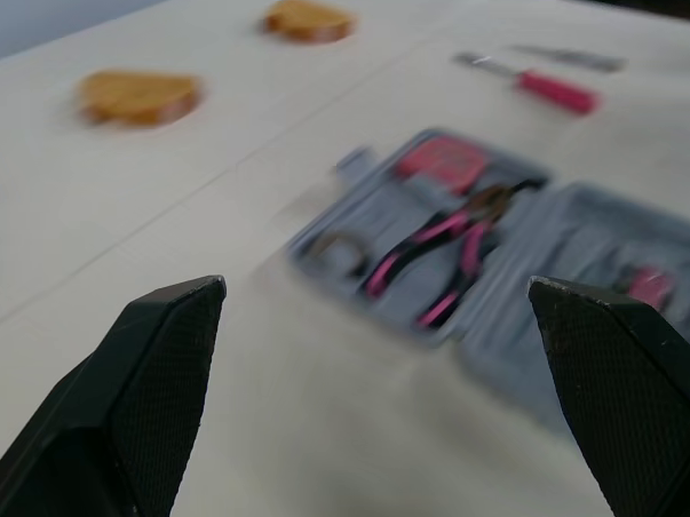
The surface at column 312, row 349 is further than the surface at column 198, row 289 by how much?
[A] 3.8cm
[B] 10.6cm
[C] 6.4cm
[D] 17.7cm
=> D
The surface at column 187, row 214 is further than the surface at column 486, row 280 by how much?
[A] 2.6cm
[B] 5.8cm
[C] 3.9cm
=> B
The surface at column 152, row 143 is further than the surface at column 504, row 344 by how much?
[A] 21.6cm
[B] 15.1cm
[C] 10.5cm
=> B
Next, the distance between the surface at column 486, row 280 and the surface at column 490, row 195.
[A] 3.3cm
[B] 5.4cm
[C] 9.0cm
=> C
Quick sanity check: the surface at column 490, row 195 more than 60cm out from the camera?
[A] Yes
[B] No
=> B
Work out how far the surface at column 198, row 289 is from the surface at column 152, row 143.
[A] 37.4cm
[B] 70.5cm
[C] 19.9cm
=> A
